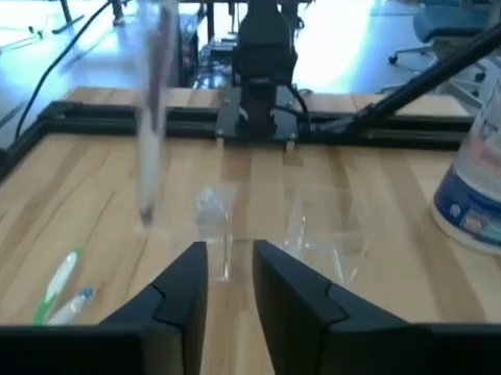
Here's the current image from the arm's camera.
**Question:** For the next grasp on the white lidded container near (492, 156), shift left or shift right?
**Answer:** right

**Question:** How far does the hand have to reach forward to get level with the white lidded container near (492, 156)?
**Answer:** about 20.2 centimeters

